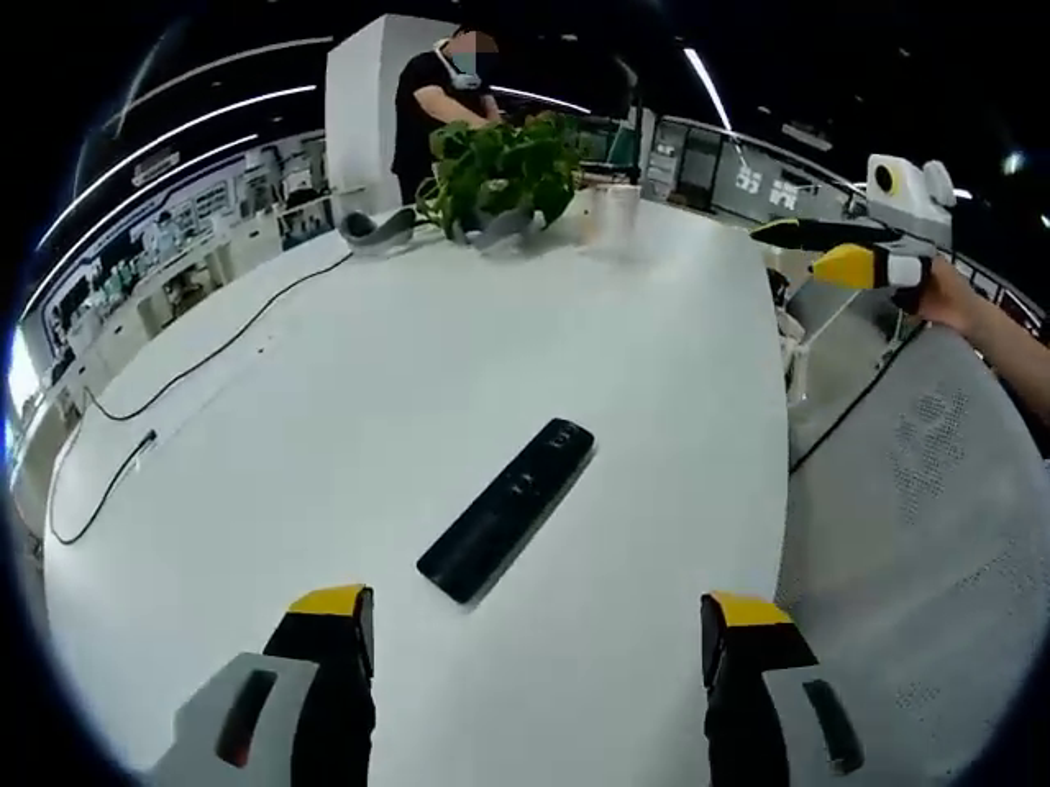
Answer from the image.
Edge to edge, the slim black rectangular remote control spans 1.5 inches.
The z-distance from the camera to the leafy green potted plant is 20.2 inches.
